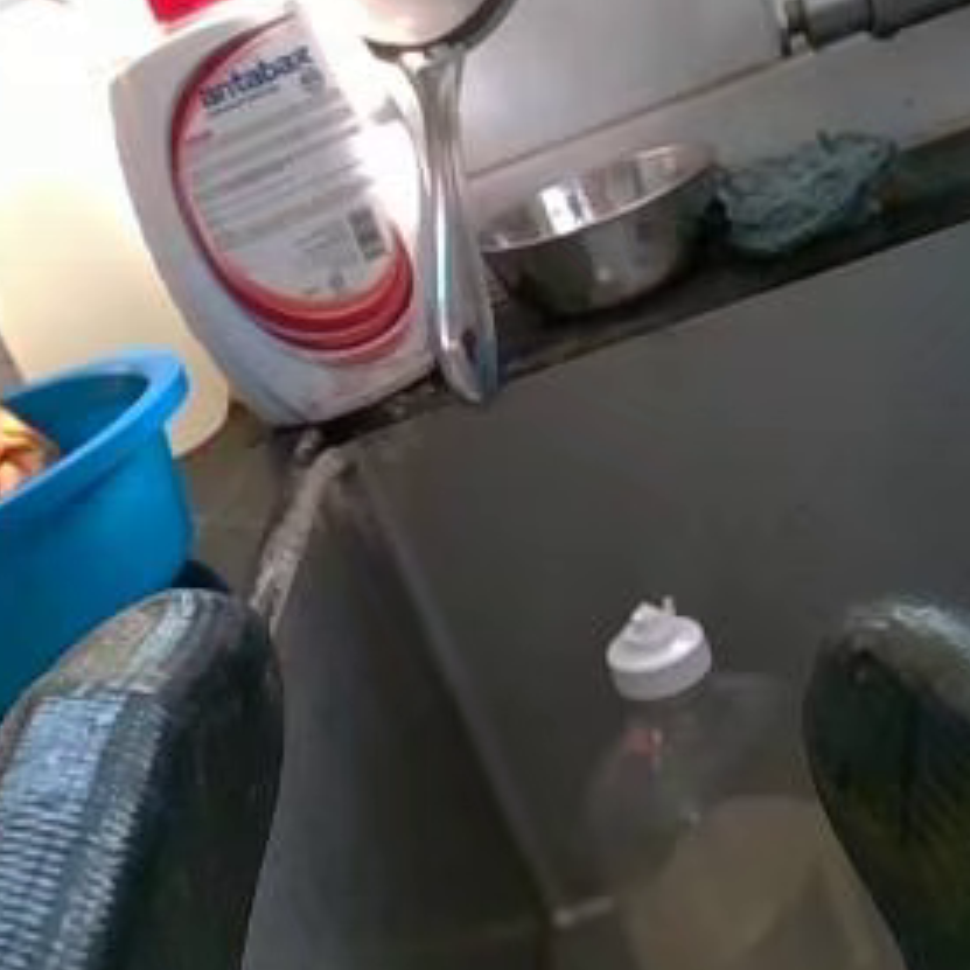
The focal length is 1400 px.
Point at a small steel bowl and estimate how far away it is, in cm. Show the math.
Position in the image: (604, 236)
Edge pixels: (500, 276), (714, 196)
Size in pixels = √((714 − 500)² + (276 − 196)²) = 228 px
True size ≈ 7.5 cm
Distance from the camera = focal length × true size / size in pixels = 1400 × 7.5 / 228 = 46.1 cm
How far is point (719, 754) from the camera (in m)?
0.407
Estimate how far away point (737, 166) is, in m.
0.484
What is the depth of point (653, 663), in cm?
40.4
